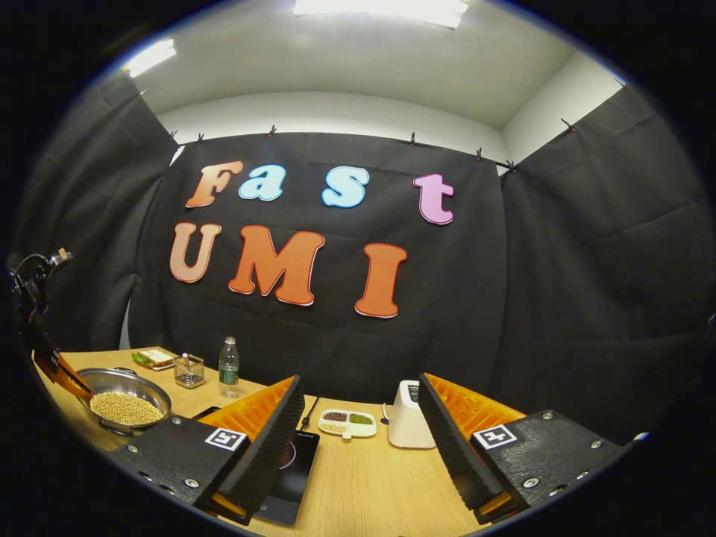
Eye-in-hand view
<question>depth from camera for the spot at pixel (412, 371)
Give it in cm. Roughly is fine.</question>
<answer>~76 cm</answer>
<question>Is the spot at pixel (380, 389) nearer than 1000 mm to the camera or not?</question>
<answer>Yes</answer>
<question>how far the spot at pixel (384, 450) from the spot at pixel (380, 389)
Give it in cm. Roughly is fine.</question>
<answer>~37 cm</answer>
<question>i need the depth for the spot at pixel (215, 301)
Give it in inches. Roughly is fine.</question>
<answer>~30 in</answer>
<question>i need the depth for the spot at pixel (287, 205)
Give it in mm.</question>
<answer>~848 mm</answer>
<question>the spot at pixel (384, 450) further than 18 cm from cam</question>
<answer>Yes</answer>
